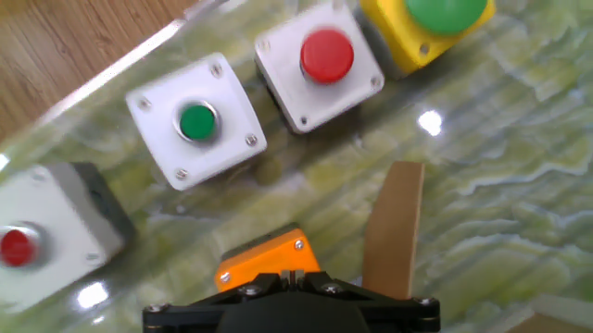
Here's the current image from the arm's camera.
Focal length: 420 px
the red cap at (326,51)_width: 3.7 centimeters
distance from camera to the yellow box at (409,38): 32.0 centimeters
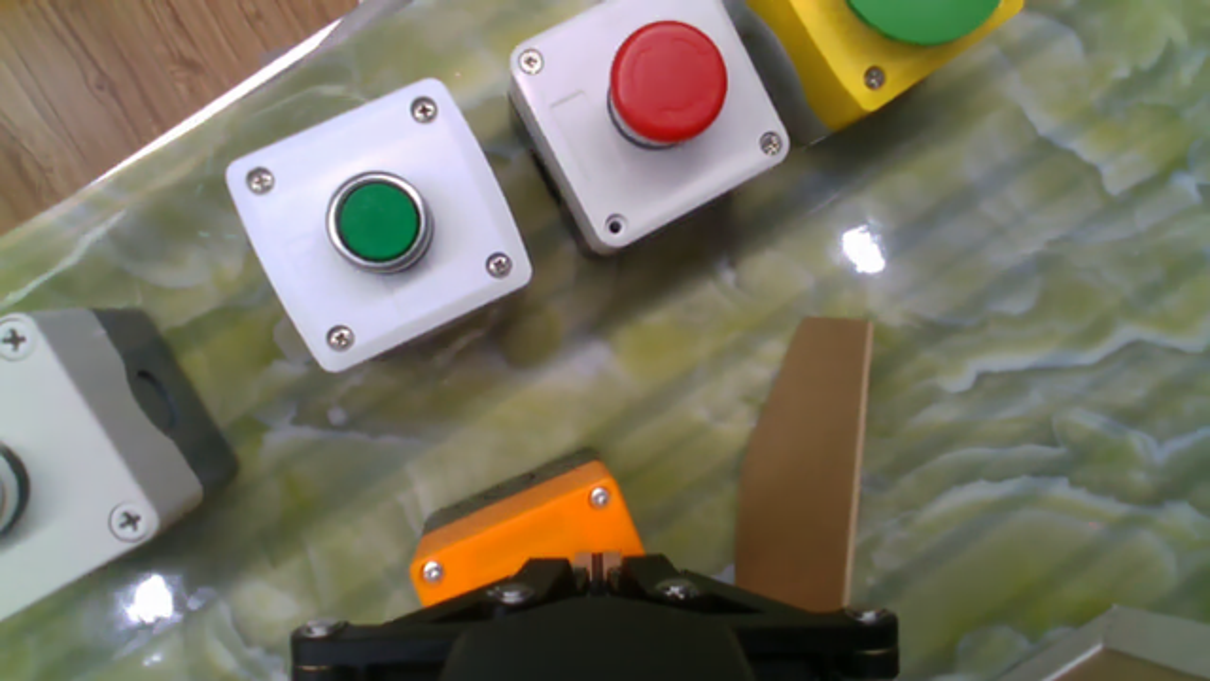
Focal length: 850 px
the green cap at (375,210)_width: 2.4 centimeters
distance from camera to the red cap at (670,67): 24.6 centimeters
